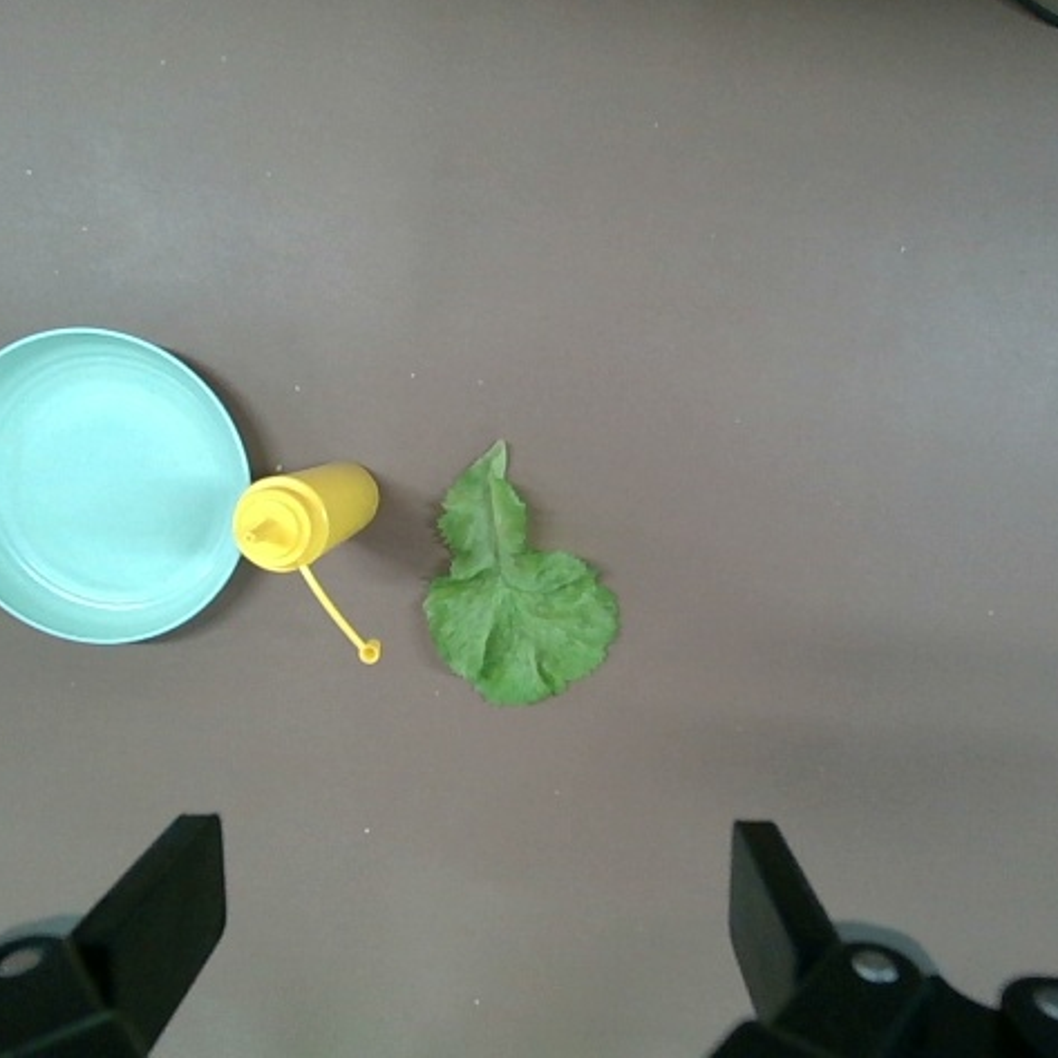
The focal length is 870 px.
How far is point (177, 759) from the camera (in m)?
0.590
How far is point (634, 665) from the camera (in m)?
0.577
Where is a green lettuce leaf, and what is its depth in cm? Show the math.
Pixel: (524, 620)
Edges: (443, 509), (569, 684)
Size in pixels = √((569 - 443)² + (684 - 509)²) = 216 px
True size ≈ 14.1 cm
Depth = focal length × true size / size in pixels = 870 × 14.1 / 216 = 56.8 cm
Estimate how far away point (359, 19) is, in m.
0.517
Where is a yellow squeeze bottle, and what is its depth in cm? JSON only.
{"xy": [291, 515], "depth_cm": 41.3}
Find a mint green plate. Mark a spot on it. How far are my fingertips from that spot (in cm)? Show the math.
Where the fingertips would meet: at (485, 840), depth ≈ 16.4 cm
Mint green plate: at (92, 466), depth ≈ 55.5 cm
Ahead = object depth - fingertip depth = 55.5 - 16.4 = 39.1 cm
Right of the fingertips ≈ -27.9 cm
Down from the fingertips ≈ -9.7 cm
Straight-line distance = √(ahead² + right² + down²) = √(39.1² + (-27.9)² + (-9.7)²) = 49.0 cm
